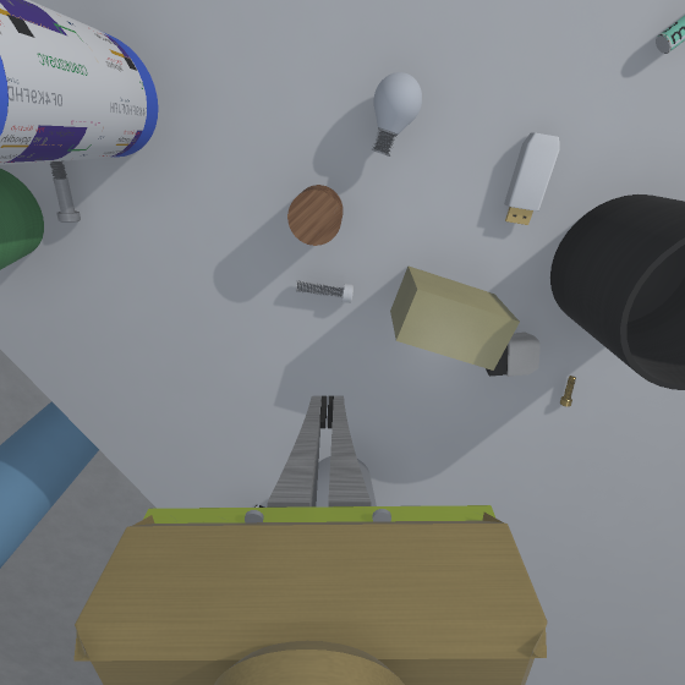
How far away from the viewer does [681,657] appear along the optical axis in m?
0.454

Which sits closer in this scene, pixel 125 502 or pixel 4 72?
pixel 4 72

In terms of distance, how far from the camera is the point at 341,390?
32.4cm

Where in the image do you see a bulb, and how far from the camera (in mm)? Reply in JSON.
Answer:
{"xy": [395, 108], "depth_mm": 220}

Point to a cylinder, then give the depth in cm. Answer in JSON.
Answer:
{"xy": [316, 215], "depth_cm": 23.8}

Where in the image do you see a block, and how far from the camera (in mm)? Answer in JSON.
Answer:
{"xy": [451, 318], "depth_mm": 244}

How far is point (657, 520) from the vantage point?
371 mm

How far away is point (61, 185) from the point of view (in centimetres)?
25.7

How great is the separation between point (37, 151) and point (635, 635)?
2.078 feet

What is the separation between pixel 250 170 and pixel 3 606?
89.46 inches

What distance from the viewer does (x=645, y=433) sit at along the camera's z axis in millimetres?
332

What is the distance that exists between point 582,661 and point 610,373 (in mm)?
364

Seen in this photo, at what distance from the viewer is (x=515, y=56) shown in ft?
0.754

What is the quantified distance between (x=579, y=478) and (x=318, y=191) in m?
0.313

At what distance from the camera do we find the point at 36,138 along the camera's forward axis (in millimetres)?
164

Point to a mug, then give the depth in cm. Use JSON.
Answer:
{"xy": [614, 275], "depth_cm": 21.3}

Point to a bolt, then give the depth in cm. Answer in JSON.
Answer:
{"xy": [327, 290], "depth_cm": 28.0}

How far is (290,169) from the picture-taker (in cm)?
25.8

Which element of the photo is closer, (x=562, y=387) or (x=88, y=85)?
(x=88, y=85)

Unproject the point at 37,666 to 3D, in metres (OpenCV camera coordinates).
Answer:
(-1.356, 1.438, 1.884)

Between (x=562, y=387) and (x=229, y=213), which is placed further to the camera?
(x=562, y=387)

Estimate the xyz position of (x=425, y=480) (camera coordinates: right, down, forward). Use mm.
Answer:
(70, 117, 360)

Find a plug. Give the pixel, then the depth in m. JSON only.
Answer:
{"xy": [519, 356], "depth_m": 0.288}
